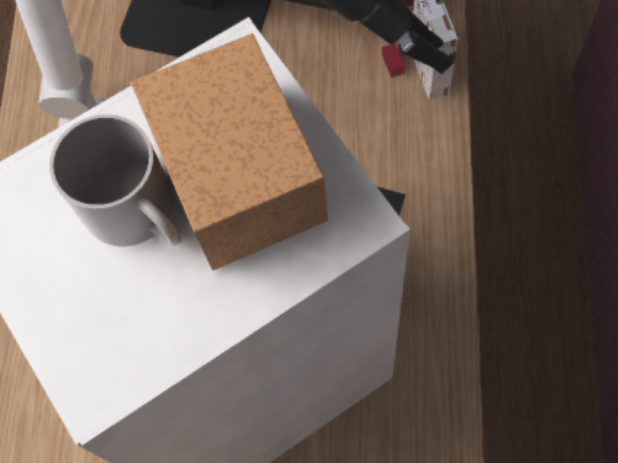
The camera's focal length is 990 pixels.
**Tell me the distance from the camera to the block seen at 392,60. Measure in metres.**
1.53

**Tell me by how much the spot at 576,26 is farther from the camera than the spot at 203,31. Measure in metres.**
0.86

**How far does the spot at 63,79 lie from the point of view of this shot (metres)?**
1.34

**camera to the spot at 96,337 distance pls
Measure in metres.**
0.81

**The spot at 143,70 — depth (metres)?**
1.58

